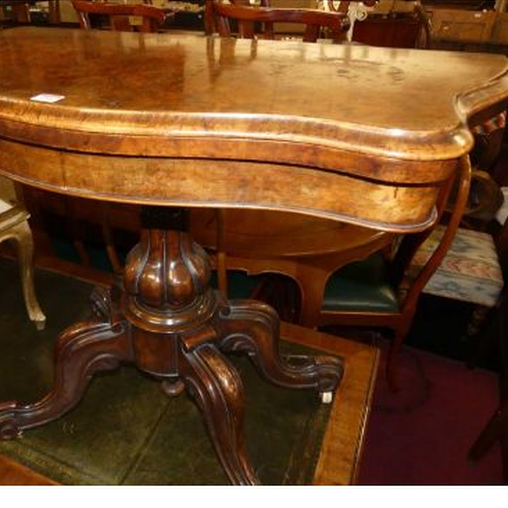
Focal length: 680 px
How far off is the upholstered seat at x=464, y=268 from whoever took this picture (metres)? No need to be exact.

Roughly 2.12 metres.

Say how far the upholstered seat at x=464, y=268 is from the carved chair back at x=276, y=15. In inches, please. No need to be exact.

roughly 38 inches

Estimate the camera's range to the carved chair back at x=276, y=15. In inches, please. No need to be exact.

Estimated at 72 inches.

